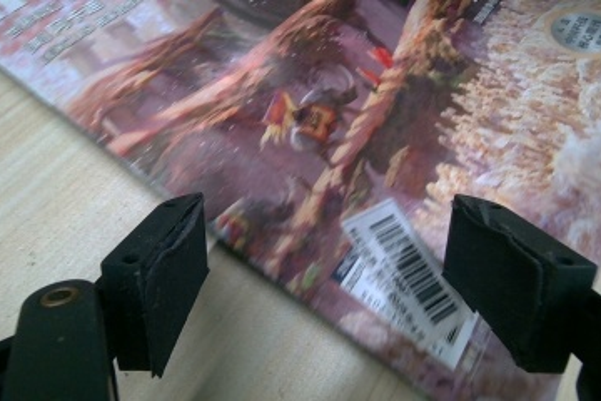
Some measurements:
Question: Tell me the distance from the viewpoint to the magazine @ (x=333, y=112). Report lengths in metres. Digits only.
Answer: 0.122

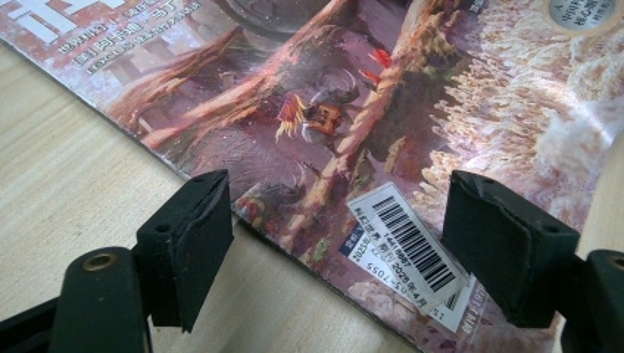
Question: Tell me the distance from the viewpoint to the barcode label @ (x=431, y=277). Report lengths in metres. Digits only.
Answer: 0.096

